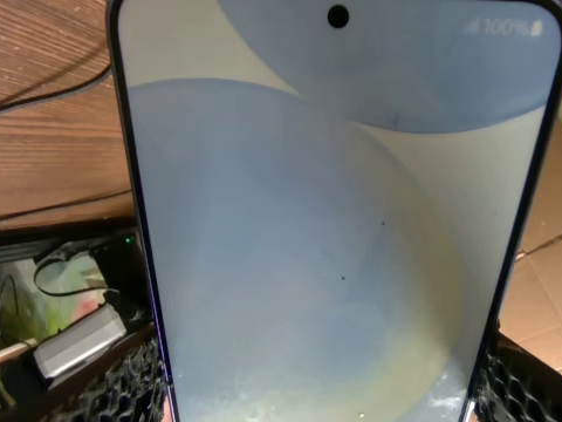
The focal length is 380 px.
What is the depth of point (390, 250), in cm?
7.1
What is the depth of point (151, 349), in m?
0.08
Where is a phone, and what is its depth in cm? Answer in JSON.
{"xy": [338, 122], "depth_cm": 6.2}
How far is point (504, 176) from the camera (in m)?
0.07
